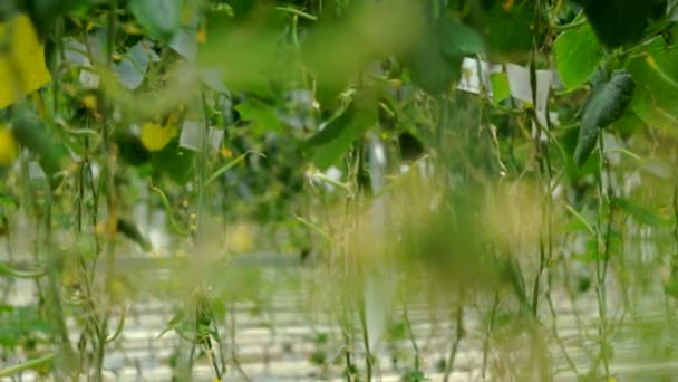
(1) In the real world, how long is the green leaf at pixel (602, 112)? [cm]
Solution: I make the green leaf at pixel (602, 112) about 18.0cm.
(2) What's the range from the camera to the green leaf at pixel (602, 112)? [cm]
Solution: Around 278.0cm.
